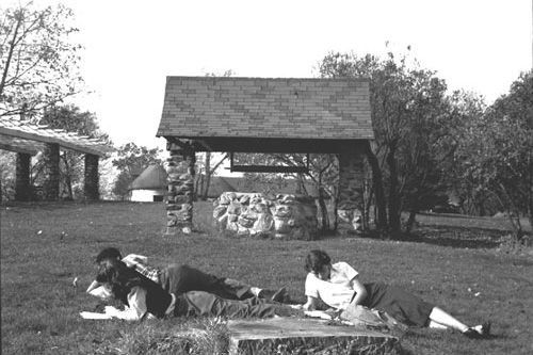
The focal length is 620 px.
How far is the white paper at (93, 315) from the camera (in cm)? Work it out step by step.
Edge pixels: (79, 315), (111, 316)
Physical size ≈ 30.0 cm
Size in pixels = √((111 − 79)² + (316 − 315)²) = 32 px
Distance from the camera = focal length × physical size ÷ size in pixels = 620 × 30.0 ÷ 32 = 581.2 cm
